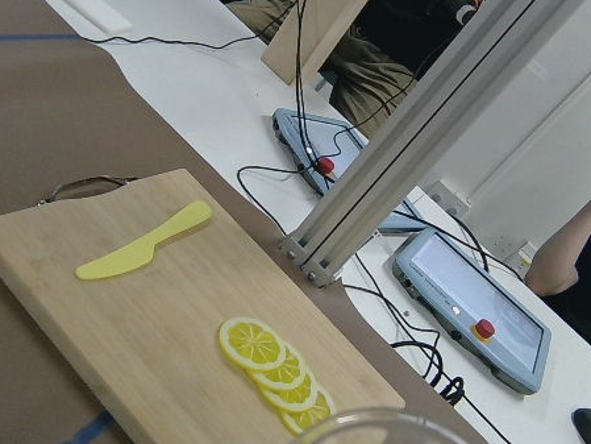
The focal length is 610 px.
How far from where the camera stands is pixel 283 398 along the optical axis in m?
0.492

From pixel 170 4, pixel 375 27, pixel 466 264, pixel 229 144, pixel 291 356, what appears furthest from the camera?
pixel 375 27

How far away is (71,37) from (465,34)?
1.555 feet

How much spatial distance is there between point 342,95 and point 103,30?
708 millimetres

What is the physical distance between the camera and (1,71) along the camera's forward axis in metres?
0.620

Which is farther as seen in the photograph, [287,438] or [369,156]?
[369,156]

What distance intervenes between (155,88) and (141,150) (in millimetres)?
353

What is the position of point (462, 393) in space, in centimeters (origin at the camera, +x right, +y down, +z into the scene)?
(19.7, 20.1, 71.9)

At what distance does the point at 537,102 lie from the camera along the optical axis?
2.280m

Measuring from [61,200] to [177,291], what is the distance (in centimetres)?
12.2

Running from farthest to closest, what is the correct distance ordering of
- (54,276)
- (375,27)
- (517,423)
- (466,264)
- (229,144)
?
(375,27) → (466,264) → (229,144) → (517,423) → (54,276)

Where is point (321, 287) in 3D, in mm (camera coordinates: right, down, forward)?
(28, 70, 652)

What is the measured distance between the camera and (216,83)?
3.664ft

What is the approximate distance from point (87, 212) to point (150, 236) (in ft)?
0.183

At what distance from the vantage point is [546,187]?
236.5 cm

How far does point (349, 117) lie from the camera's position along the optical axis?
152.7 cm

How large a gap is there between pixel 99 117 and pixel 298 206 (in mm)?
387

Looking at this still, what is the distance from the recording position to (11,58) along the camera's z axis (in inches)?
25.35

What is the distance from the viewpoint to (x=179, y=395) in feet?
1.473

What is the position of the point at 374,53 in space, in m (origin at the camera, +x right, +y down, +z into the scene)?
(0.208, -0.445, 1.577)

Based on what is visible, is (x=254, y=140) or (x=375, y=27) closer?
(x=254, y=140)

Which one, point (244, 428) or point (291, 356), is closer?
point (244, 428)

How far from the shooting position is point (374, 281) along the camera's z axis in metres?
0.943
